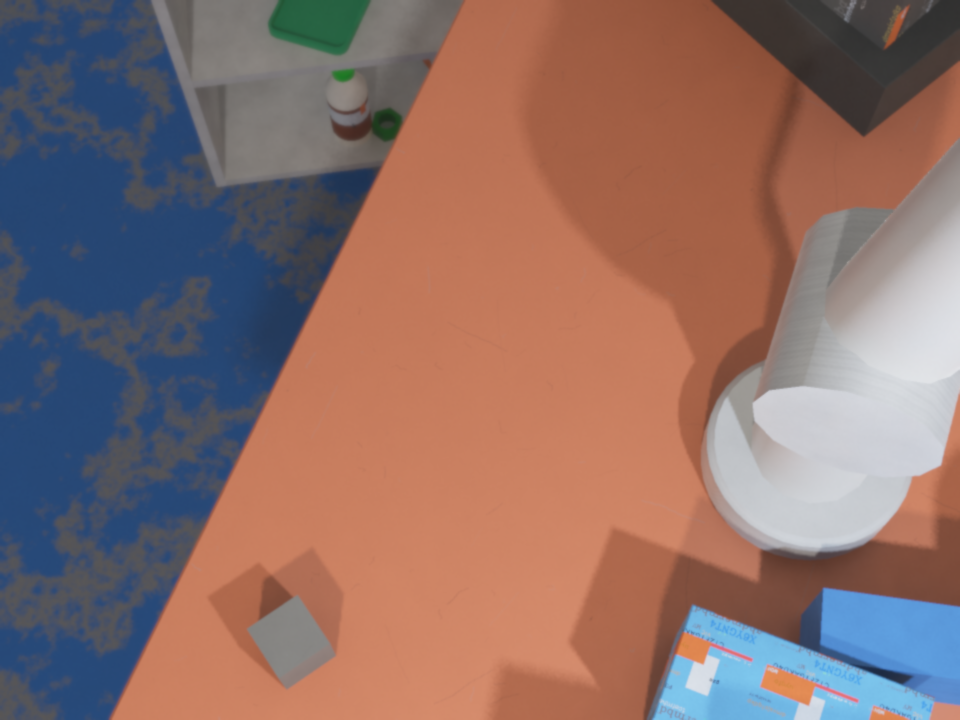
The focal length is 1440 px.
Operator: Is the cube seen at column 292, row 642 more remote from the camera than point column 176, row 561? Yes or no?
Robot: No.
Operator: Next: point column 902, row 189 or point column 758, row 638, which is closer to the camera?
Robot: Point column 758, row 638.
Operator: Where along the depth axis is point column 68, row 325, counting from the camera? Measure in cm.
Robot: 190 centimeters.
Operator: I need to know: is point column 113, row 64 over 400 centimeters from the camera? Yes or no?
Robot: No.
